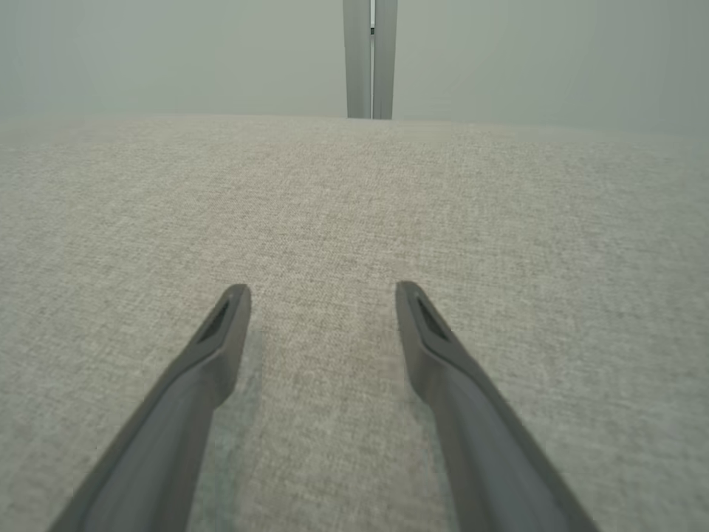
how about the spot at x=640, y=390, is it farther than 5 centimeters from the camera Yep.
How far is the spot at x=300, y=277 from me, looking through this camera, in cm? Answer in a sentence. Along the camera's viewing axis, the spot at x=300, y=277 is 12.9 centimeters out.
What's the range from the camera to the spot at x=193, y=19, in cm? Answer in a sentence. The spot at x=193, y=19 has a depth from the camera of 54.0 centimeters.
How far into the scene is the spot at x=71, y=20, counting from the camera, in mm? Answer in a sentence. The spot at x=71, y=20 is at a depth of 575 millimeters.
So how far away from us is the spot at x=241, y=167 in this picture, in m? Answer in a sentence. The z-distance from the camera to the spot at x=241, y=167 is 0.197 meters.
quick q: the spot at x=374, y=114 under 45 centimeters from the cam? Nope.
